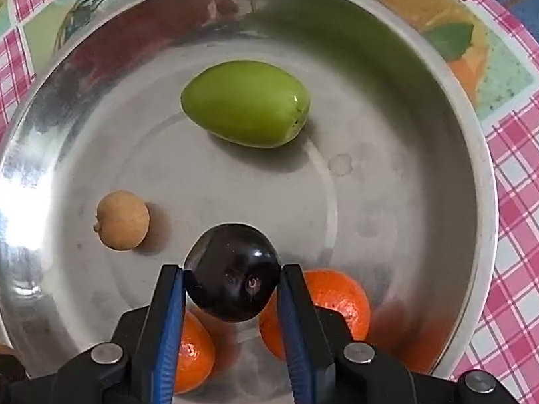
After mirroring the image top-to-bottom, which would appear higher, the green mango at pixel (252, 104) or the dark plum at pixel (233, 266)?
the dark plum
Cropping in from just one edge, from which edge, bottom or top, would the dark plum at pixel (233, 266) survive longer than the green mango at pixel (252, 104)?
top
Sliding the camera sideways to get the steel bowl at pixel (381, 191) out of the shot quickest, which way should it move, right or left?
left
